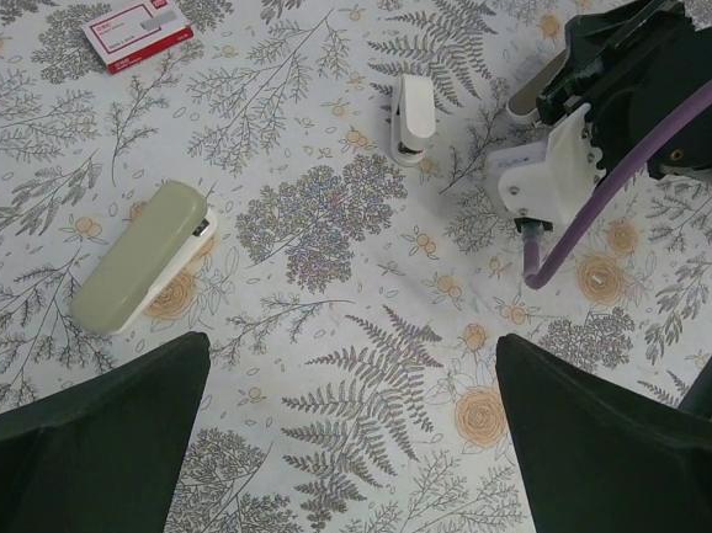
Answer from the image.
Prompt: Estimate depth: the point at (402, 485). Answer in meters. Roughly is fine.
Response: That's 0.32 meters.

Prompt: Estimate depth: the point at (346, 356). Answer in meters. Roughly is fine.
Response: That's 0.33 meters.

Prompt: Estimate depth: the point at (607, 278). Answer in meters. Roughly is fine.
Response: That's 0.38 meters.

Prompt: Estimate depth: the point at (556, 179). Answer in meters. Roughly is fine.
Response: That's 0.28 meters.

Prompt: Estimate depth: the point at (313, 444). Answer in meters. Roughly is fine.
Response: That's 0.32 meters.

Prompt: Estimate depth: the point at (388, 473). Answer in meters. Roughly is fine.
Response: That's 0.32 meters.

